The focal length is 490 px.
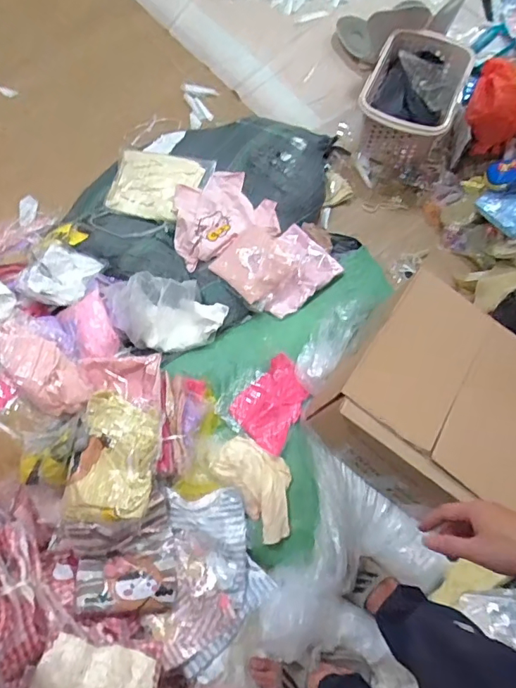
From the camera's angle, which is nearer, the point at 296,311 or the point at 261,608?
the point at 261,608

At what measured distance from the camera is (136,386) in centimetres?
123.6

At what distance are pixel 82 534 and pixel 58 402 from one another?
0.308 meters

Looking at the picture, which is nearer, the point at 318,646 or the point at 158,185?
the point at 318,646

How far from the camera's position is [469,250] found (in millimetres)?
1777

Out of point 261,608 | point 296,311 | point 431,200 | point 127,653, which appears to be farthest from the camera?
point 431,200

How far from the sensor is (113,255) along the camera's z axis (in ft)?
5.023

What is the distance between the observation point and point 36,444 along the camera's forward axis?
3.727 feet

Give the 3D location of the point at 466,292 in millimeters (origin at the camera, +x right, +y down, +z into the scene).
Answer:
(753, -189, 1772)

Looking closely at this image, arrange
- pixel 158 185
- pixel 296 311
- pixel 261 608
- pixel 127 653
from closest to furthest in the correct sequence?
pixel 127 653 < pixel 261 608 < pixel 296 311 < pixel 158 185

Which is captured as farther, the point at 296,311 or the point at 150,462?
the point at 296,311

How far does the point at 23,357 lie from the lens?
119.2 cm

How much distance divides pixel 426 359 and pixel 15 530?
1109mm

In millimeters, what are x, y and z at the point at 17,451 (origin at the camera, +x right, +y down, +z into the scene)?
(-581, 257, 1202)

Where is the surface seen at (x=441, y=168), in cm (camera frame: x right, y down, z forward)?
(73.7, -70.9, 194.5)

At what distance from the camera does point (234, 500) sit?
1235mm

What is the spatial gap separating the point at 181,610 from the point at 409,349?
881 mm

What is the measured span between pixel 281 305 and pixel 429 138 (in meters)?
0.863

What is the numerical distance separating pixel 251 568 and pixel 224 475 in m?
0.228

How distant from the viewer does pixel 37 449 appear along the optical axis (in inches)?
44.76

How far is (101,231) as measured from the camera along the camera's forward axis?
5.049 ft

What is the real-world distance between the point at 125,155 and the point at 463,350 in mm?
1278

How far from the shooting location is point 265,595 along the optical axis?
1.197m
